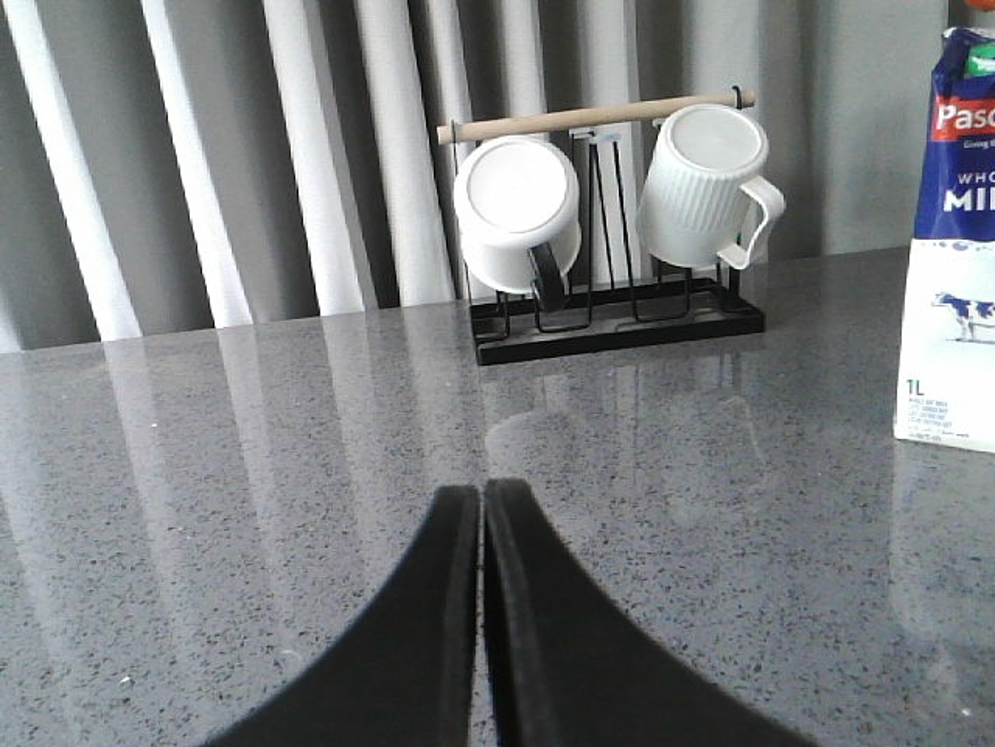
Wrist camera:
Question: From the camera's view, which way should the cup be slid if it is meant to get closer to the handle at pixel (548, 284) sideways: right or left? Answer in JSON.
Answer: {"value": "left"}

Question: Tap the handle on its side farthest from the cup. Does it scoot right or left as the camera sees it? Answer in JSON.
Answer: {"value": "right"}

